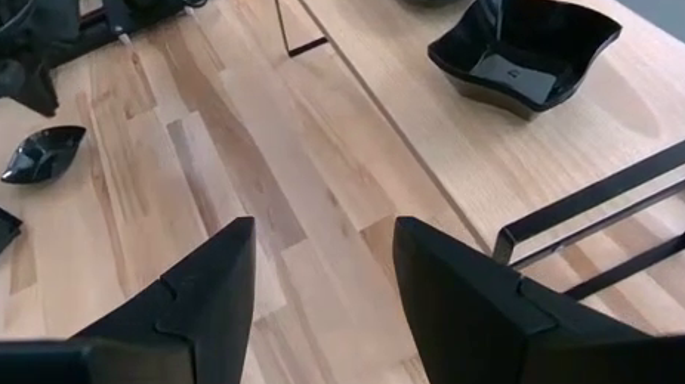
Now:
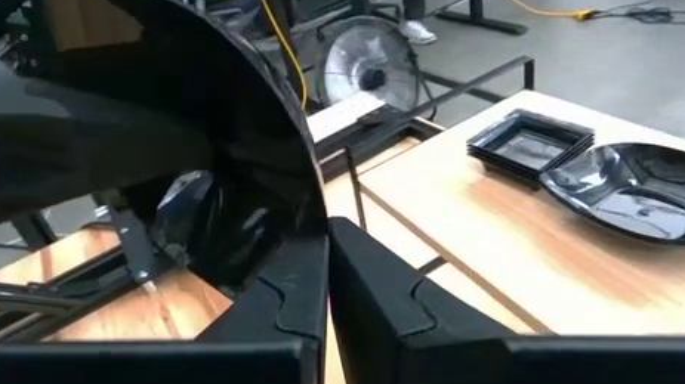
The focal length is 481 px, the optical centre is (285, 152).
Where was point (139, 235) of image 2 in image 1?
out of view
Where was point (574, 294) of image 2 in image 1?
[364, 30]
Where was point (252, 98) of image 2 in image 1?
out of view
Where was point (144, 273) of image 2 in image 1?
[119, 28]
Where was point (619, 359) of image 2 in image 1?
on the gripper
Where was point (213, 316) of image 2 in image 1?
[172, 65]
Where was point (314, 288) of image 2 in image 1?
on the gripper
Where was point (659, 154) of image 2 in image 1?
out of view
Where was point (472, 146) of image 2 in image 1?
out of view
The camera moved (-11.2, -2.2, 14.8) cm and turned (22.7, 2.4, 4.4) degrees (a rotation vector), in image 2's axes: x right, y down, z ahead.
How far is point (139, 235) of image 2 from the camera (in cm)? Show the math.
Match in image 1: out of view, so can't triangulate
Depth by eye: about 62.5 cm
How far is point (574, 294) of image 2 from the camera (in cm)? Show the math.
Match in image 1: (364, 30)
Lens distortion: small
Corrected for the turn = (364, 30) rotated by (-22.7, -2.4, -4.4) degrees = (340, 219)
Shift in x = 340 - 574 = -234 px
Pixels from centre = 340 - 285 = 55 px
Depth = (focal length * move right - pixels from centre * move ahead) / shift = (481 * (-11.2) - 55 * 14.8) / (-234) = (-5387.2 - 814) / (-234) = -6201.2 / (-234) = 26.5 cm
